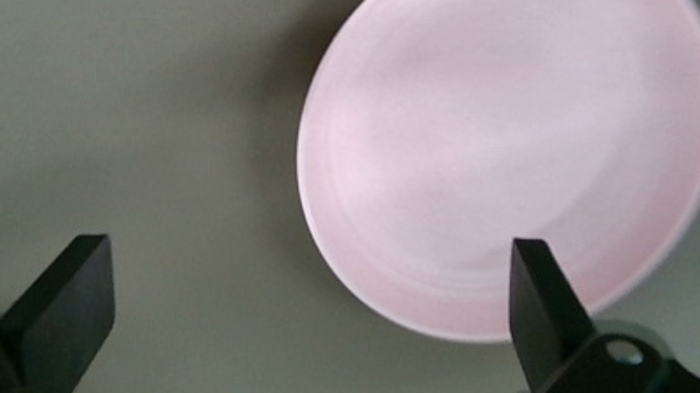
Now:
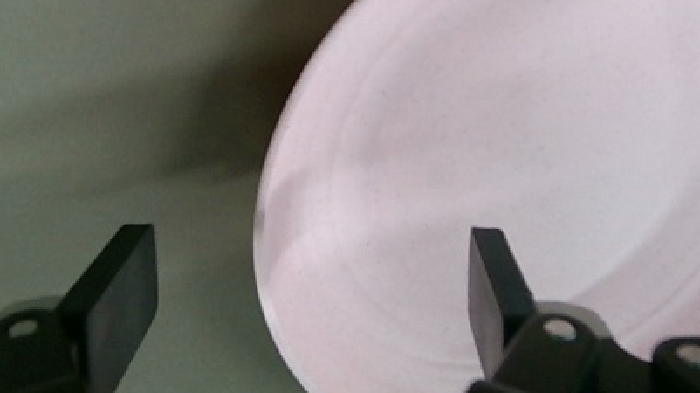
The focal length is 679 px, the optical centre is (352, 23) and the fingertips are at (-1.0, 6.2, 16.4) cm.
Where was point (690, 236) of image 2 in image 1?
[619, 187]
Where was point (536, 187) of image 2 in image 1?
[495, 145]
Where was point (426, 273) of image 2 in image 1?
[419, 205]
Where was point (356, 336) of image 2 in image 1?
[373, 249]
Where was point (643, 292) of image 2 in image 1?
[586, 230]
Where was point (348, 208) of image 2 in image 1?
[361, 154]
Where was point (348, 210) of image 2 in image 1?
[361, 155]
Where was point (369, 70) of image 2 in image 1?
[371, 58]
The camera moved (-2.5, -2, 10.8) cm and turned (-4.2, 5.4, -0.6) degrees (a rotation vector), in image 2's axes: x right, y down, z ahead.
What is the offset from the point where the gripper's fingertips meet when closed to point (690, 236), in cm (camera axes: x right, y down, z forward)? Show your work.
In image 1: (619, 187)
Lens distortion: small
Corrected for the turn = (619, 187) rotated by (4.2, -5.4, 0.6) degrees = (543, 133)
Disparity in x = 543 − 690 = -147 px
Pixels from centre = 543 − 352 = 191 px
Depth = (focal length × move right − pixels from centre × move ahead) / disparity = (679 × (-2.5) − 191 × 10.8) / (-147) = (-1697.5 − 2062.8) / (-147) = -3760.3 / (-147) = 25.6 cm
Right of the camera ≈ 12.9 cm
Down from the camera ≈ 8.1 cm
Offset = (right, down, depth) − fingertips = (12.9, 8.1, 25.6) − (-1.0, 6.2, 16.4) = (13.9, 1.9, 9.2) cm
Is that point where the fingertips would close? no
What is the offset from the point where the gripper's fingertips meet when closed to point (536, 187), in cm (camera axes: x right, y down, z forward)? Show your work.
In image 1: (495, 145)
Lens distortion: small
Corrected for the turn = (495, 145) rotated by (4.2, -5.4, 0.6) degrees = (427, 94)
Disparity in x = 427 − 536 = -109 px
Pixels from centre = 427 − 352 = 75 px
Depth = (focal length × move right − pixels from centre × move ahead) / disparity = (679 × (-2.5) − 75 × 10.8) / (-109) = (-1697.5 − 810) / (-109) = -2507.5 / (-109) = 23.0 cm
Right of the camera = (x − centre x) × depth / focal length = (536 − 352) × 23.0 / 679 = 6.2 cm
Down from the camera = (y − centre y) × depth / focal length = (187 − 23) × 23.0 / 679 = 5.6 cm
Offset = (right, down, depth) − fingertips = (6.2, 5.6, 23.0) − (-1.0, 6.2, 16.4) = (7.2, -0.6, 6.6) cm
Is that point where the fingertips would close? no
